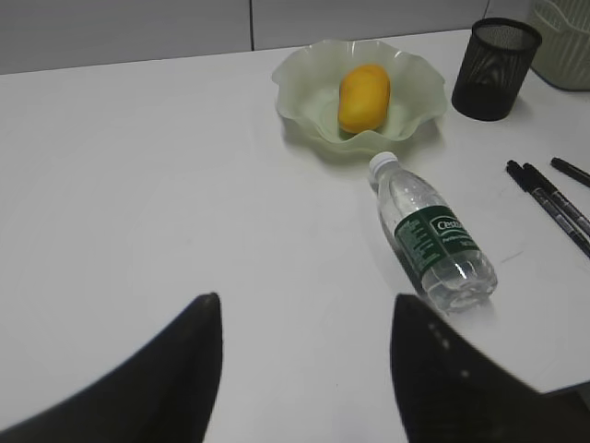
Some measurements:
The estimate for the length of the bottle is 17.5 centimeters.
The distance from the pen located at (521, 175) to the mango located at (365, 87) is 20.2 centimeters.
When the bottle and the pen located at (521, 175) are compared by distance to the camera, the closer is the bottle.
